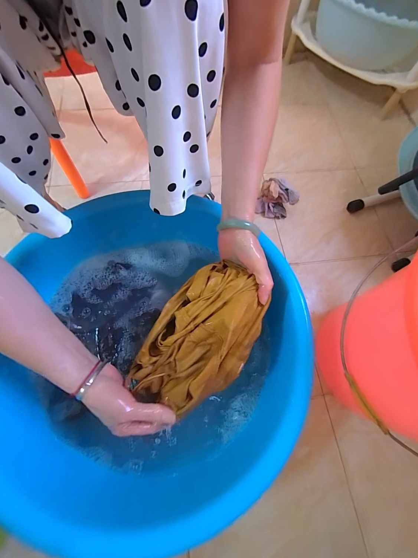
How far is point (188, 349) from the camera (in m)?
0.285
